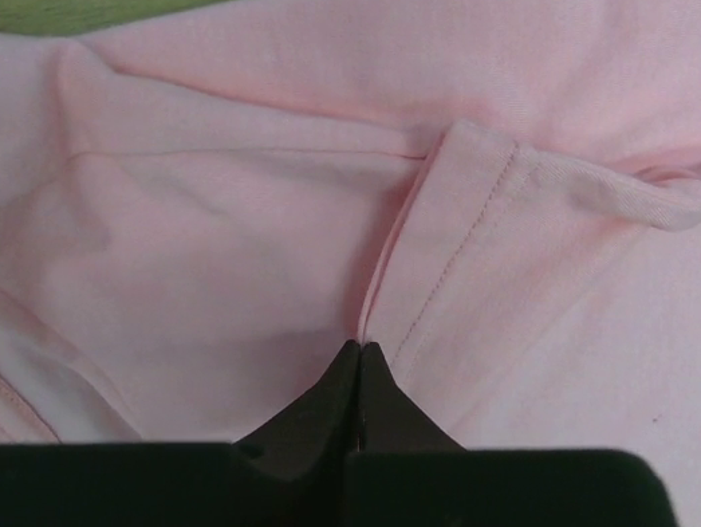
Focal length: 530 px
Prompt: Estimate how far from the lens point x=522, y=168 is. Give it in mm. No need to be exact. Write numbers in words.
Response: one hundred forty-six millimetres

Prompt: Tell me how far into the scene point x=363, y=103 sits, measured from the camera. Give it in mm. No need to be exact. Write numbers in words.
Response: one hundred forty-three millimetres

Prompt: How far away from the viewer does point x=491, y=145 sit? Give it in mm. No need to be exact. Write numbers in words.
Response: one hundred forty-five millimetres

